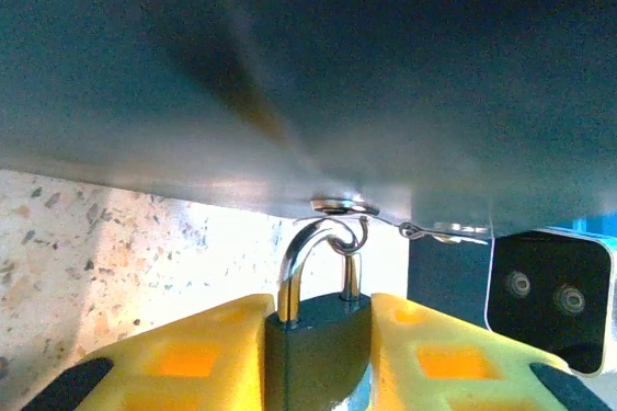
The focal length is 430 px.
### Can you tell me the distance from the gripper's fingers to the padlock at pixel (318, 335)? Answer in cm. A rough figure will do. Spell it out.
One centimetre.

